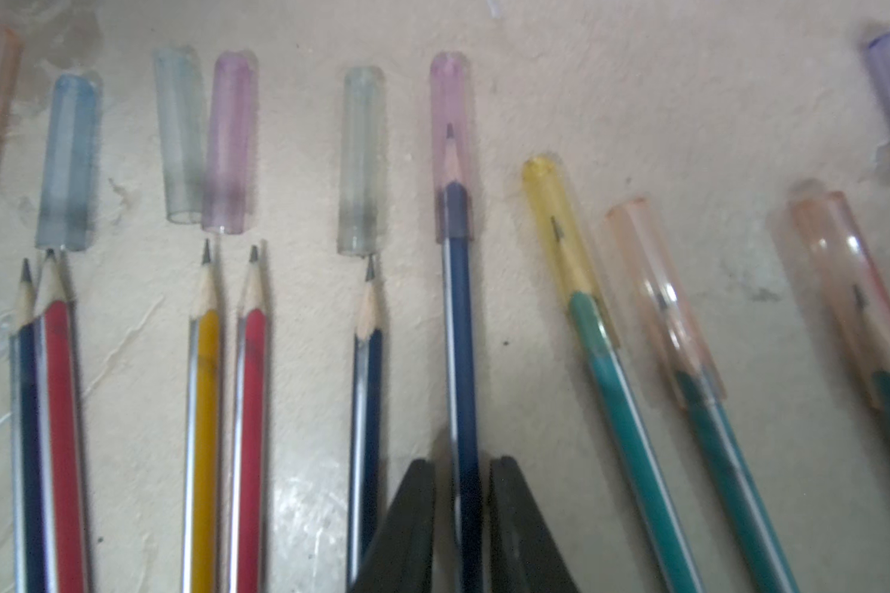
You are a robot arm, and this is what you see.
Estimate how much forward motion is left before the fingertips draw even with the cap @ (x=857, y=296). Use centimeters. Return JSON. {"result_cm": 1.9}
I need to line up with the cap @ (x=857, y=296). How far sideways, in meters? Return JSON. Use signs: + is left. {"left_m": -0.092}
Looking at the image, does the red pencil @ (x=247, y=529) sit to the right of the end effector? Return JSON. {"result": false}
